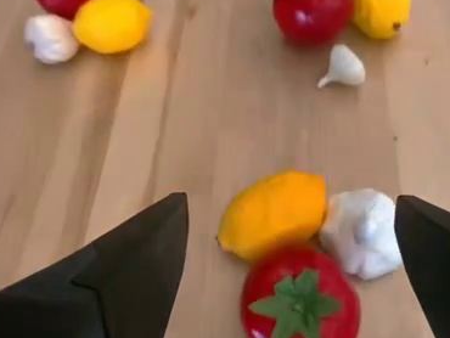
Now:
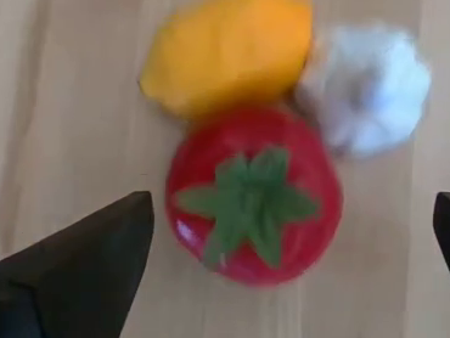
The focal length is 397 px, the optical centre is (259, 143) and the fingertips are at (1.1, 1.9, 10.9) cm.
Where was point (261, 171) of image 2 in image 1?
[302, 286]
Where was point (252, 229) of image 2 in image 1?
[300, 325]
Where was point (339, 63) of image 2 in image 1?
[345, 214]
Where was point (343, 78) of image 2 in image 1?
[348, 223]
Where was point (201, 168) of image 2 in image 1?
[264, 287]
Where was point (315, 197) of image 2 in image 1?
[338, 299]
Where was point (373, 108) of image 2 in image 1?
[371, 241]
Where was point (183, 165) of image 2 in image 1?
[252, 287]
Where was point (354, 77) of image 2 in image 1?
[355, 221]
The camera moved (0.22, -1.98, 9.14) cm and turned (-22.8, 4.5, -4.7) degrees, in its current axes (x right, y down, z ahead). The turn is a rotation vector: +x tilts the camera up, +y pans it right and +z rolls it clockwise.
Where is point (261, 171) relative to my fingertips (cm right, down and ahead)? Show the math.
In image 1: (302, 286)
Lens distortion: small
With the camera's turn undone = (302, 286) rotated by (22.8, -4.5, 4.7) degrees = (264, 124)
Parallax in y = 124 - 171 = -47 px
Pixels from centre = 124 - 143 = -19 px
Depth = (focal length * move down - pixels from centre * move ahead) / parallax = (397 * (-1.98) - (-19) * 9.14) / (-47) = (-786.06 - (-173.66)) / (-47) = -612.4 / (-47) = 13.0 cm
Right of the camera = (x - centre x) * depth / focal length = (261 - 259) * 13.0 / 397 = 0.1 cm
Down from the camera = (y - centre y) * depth / focal length = (171 - 143) * 13.0 / 397 = 0.9 cm
Offset = (right, down, depth) - fingertips = (0.1, 0.9, 13.0) - (1.1, 1.9, 10.9) = (-1.0, -1.0, 2.1) cm
Between the fingers? no
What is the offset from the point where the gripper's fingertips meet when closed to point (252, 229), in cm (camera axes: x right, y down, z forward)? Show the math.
In image 1: (300, 325)
Lens distortion: small
With the camera's turn undone = (300, 325) rotated by (22.8, -4.5, 4.7) degrees = (259, 157)
Parallax in y = 157 - 229 = -72 px
Pixels from centre = 157 - 143 = 14 px
Depth = (focal length * move down - pixels from centre * move ahead) / parallax = (397 * (-1.98) - 14 * 9.14) / (-72) = (-786.06 - 127.96) / (-72) = -914.02 / (-72) = 12.7 cm
Right of the camera = (x - centre x) * depth / focal length = (252 - 259) * 12.7 / 397 = -0.2 cm
Down from the camera = (y - centre y) * depth / focal length = (229 - 143) * 12.7 / 397 = 2.8 cm
Offset = (right, down, depth) - fingertips = (-0.2, 2.8, 12.7) - (1.1, 1.9, 10.9) = (-1.3, 0.9, 1.8) cm
Between the fingers? maybe
